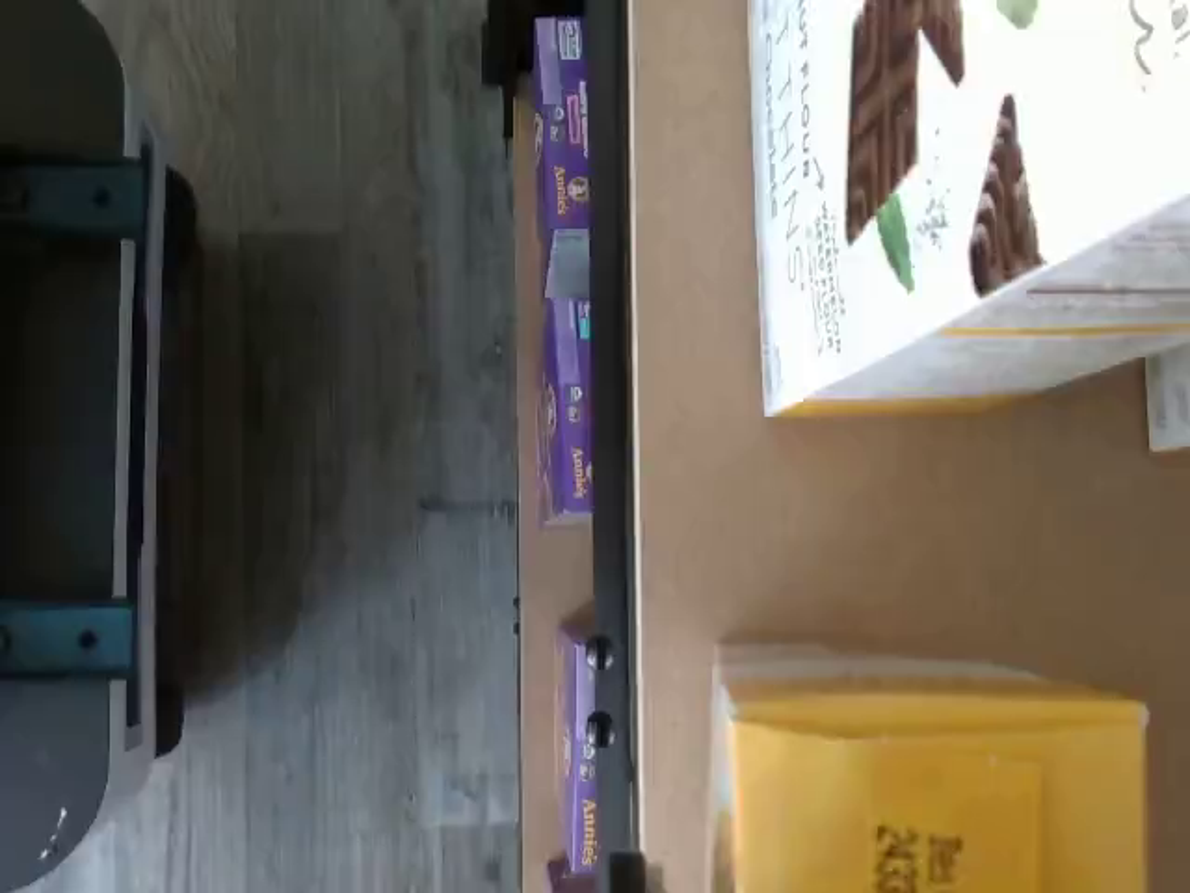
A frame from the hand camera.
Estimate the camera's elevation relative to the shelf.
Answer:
The camera is at 25.7 centimeters.
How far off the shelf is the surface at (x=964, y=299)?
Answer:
Its height is 11.1 centimeters.
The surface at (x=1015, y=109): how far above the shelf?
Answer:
Its height is 13.1 centimeters.
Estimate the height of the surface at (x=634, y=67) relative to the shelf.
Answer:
It's 0.0 centimeters up.
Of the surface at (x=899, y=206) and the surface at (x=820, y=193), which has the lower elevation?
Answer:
The surface at (x=820, y=193) is lower.
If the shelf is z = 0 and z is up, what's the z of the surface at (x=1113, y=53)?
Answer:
Its height is 15.2 centimeters.
